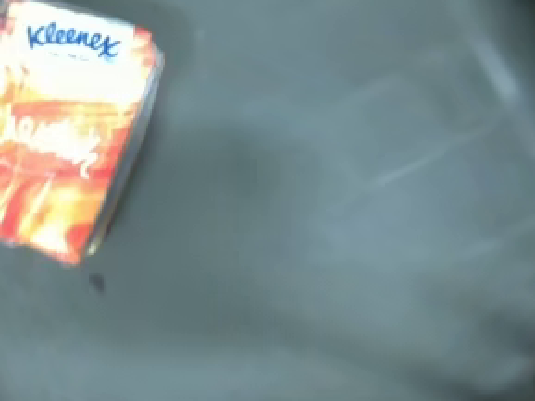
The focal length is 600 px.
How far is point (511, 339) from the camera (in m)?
0.211
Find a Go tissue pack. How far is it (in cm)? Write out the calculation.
Pixel: (45, 146)
Edge pixels: (7, 243), (93, 14)
Size in the image = sqrt((93 - 7)^2 + (243 - 14)^2) = 245 px
Physical size: about 7.4 cm
Distance = focal length * physical size / size in the image = 600 * 7.4 / 245 = 18.1 cm
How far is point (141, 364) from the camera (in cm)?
21.0
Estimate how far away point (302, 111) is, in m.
0.217
